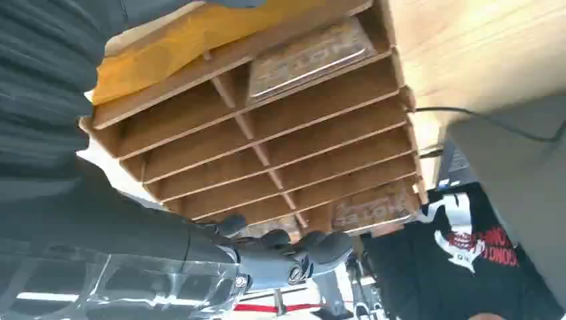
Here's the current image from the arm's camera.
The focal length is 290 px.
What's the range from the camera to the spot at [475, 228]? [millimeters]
1066 mm
